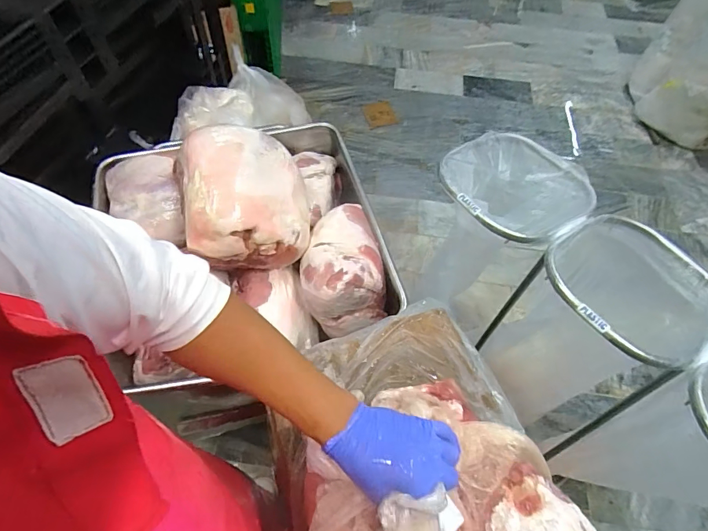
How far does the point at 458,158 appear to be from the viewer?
0.909 m

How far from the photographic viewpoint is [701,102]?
1.738m

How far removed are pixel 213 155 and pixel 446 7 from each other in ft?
7.247

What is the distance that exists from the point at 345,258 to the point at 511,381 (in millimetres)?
549

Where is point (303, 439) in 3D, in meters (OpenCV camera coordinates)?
(-0.082, 0.280, 0.655)

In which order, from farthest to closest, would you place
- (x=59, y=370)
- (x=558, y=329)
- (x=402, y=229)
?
(x=402, y=229) > (x=558, y=329) > (x=59, y=370)

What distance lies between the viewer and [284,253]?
35.81 inches

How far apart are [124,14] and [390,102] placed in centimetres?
140.4

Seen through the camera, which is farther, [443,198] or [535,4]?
[535,4]

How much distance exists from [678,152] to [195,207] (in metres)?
2.162

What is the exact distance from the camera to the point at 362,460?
0.423 metres

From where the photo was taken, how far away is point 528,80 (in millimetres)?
2161

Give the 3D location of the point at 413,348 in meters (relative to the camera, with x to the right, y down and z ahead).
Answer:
(0.107, 0.151, 0.747)

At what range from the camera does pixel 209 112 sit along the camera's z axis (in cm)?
136.8

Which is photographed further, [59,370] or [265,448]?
[265,448]

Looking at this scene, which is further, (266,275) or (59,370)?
(266,275)

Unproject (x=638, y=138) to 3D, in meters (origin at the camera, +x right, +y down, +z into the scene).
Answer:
(1.358, -0.605, 1.999)

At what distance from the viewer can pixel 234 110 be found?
1380 millimetres

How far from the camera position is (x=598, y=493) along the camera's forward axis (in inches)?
50.72

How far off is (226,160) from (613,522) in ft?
4.900

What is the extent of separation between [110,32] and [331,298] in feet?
2.961

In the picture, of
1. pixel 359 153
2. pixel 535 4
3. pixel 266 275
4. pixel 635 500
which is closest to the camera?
pixel 266 275

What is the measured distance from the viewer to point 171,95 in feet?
4.494
